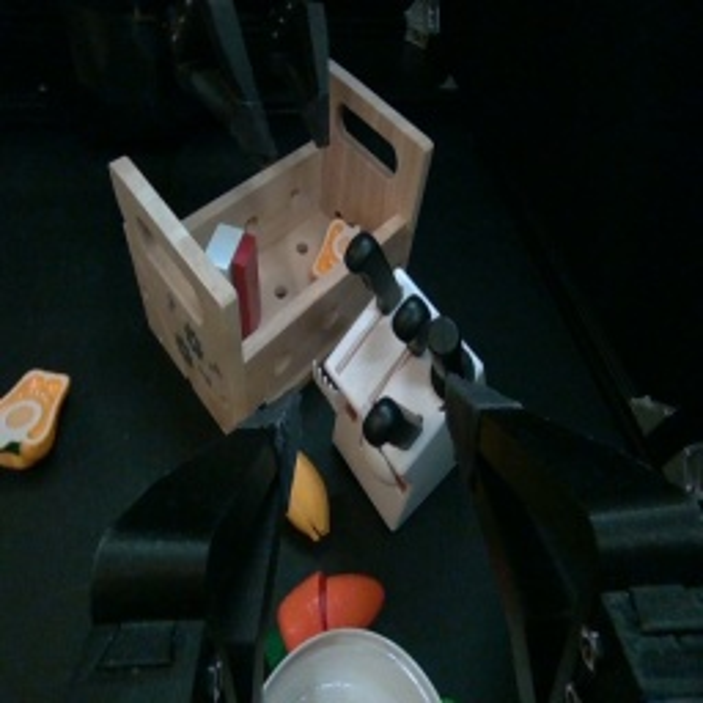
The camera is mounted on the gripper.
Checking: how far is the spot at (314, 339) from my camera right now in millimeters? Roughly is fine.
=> approximately 361 mm
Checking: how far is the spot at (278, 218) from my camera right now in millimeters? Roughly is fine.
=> approximately 436 mm
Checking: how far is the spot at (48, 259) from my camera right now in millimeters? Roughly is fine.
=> approximately 419 mm
